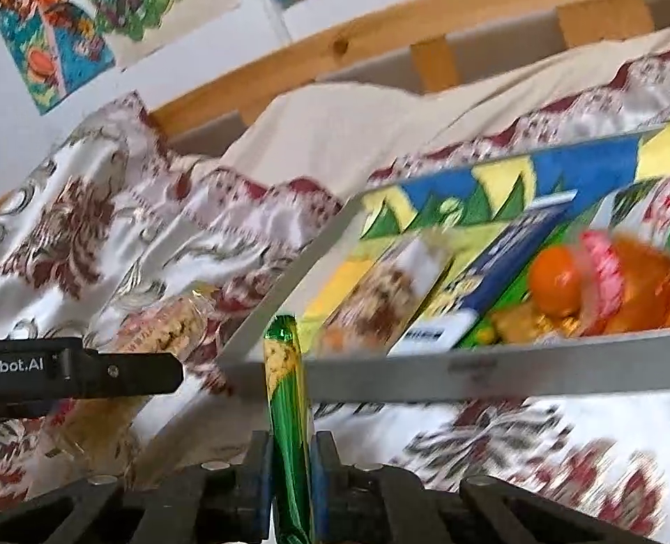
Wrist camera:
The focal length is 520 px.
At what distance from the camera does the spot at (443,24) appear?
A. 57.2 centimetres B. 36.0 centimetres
A
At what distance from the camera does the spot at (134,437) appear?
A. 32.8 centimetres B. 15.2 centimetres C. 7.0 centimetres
A
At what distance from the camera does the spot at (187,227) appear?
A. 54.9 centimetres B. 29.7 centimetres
A
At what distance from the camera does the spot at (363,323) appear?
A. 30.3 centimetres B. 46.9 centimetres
A
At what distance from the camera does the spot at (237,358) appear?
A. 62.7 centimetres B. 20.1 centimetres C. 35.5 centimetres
C
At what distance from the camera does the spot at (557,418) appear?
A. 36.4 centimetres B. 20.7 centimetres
B
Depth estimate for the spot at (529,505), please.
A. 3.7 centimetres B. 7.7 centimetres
B
